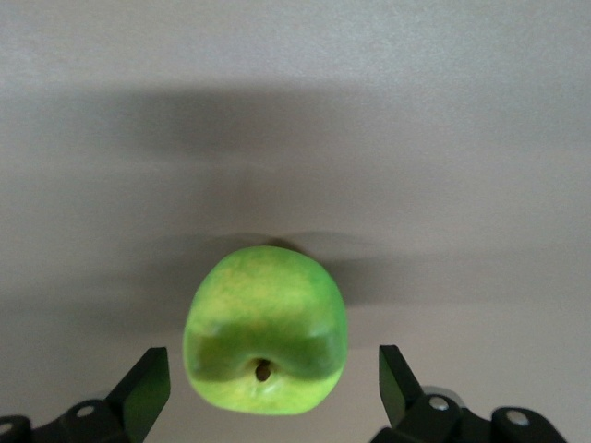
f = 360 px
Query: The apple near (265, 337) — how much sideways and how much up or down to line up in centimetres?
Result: 0.3 left, 1.4 up
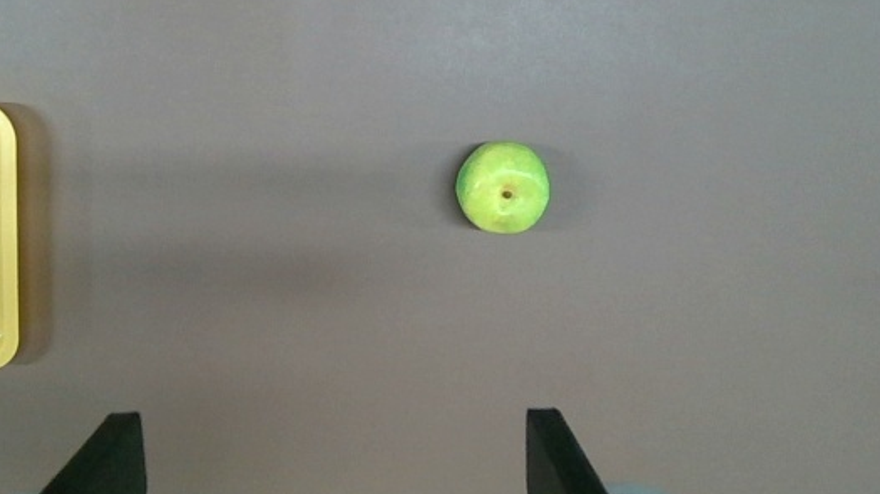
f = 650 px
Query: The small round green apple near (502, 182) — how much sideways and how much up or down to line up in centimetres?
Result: 11.9 right, 1.8 up
